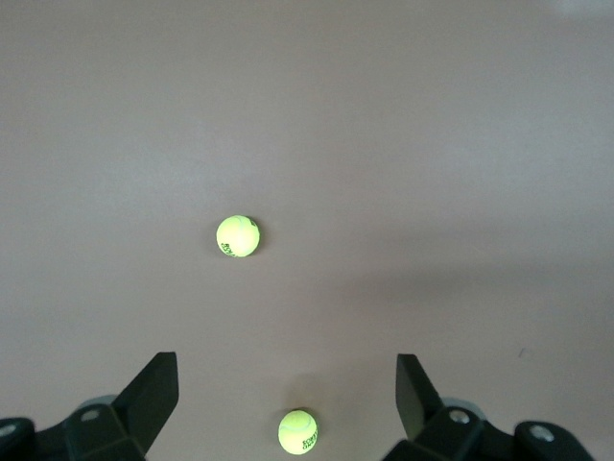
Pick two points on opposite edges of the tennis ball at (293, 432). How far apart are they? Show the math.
Actual size ≈ 6.5 cm
Edge pixels: (278, 432), (317, 432)
Size in the image = 317 - 278 = 39 px
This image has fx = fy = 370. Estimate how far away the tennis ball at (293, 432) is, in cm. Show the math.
Distance = focal length × actual size / size in the image = 370 × 6.5 / 39 = 61.7 cm
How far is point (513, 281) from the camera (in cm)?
65.6
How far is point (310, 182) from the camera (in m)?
0.634
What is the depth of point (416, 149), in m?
0.631
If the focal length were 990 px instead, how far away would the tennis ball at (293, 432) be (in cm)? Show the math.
Distance = focal length × actual size / size in the image = 990 × 6.5 / 39 = 165.0 cm
